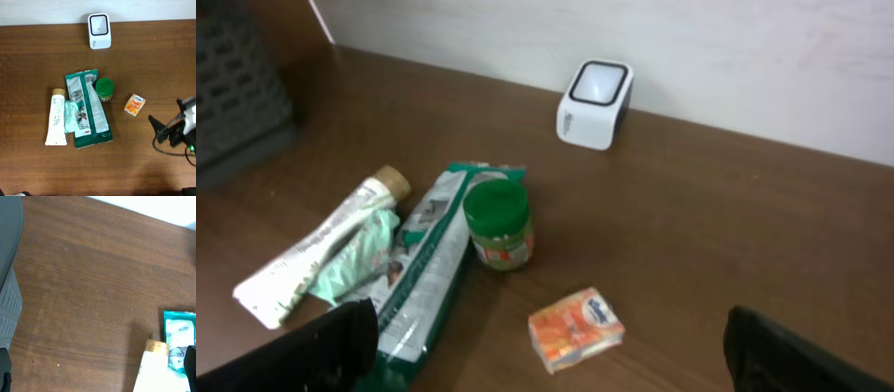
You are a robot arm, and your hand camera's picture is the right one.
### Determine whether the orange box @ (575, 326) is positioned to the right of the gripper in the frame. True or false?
True

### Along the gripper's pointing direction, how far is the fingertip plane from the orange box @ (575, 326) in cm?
17.2 centimeters

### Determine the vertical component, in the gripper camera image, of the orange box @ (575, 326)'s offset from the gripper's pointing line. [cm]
Down by 17.2 centimeters

